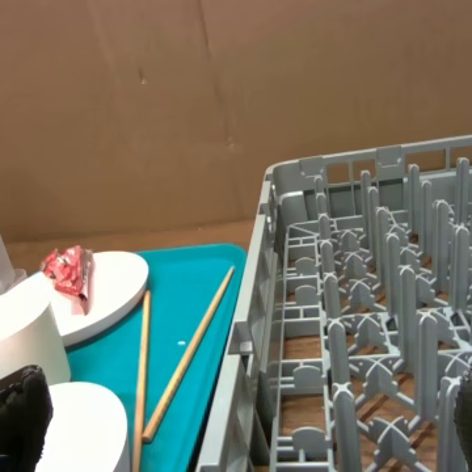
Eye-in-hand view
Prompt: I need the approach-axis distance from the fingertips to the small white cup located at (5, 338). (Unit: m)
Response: About 0.179 m

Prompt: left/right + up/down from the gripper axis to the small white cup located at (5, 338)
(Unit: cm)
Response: Left: 18.2 cm, down: 12.9 cm

